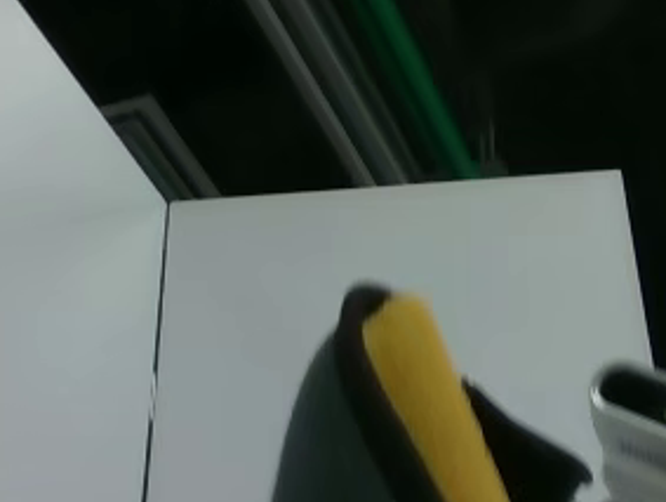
The picture puts point 467,60 at a depth of 2.88 meters.
The picture puts point 81,253 at a depth of 1.02 meters.
The picture puts point 584,444 at a depth of 1.00 meters.
The picture puts point 413,107 at a depth of 2.66 meters.
The picture puts point 24,67 at a depth of 1.01 meters.
The picture puts point 356,97 at a depth of 2.53 meters.
The distance from the camera to point 184,31 is 2.55 meters.
